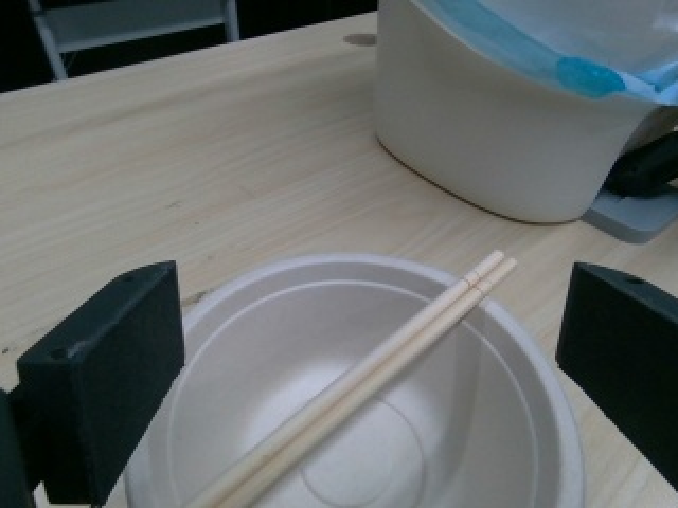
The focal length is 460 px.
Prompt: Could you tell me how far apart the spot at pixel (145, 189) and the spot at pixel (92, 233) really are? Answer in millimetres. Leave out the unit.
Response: 50

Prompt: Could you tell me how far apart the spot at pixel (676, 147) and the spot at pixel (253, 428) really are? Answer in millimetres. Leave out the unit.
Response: 277

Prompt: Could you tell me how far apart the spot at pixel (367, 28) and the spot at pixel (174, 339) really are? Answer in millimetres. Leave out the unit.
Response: 572

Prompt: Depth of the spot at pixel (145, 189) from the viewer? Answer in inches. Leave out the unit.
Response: 11.8

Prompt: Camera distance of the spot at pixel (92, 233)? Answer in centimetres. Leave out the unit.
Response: 26.4

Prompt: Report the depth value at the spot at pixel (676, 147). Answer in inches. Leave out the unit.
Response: 10.5

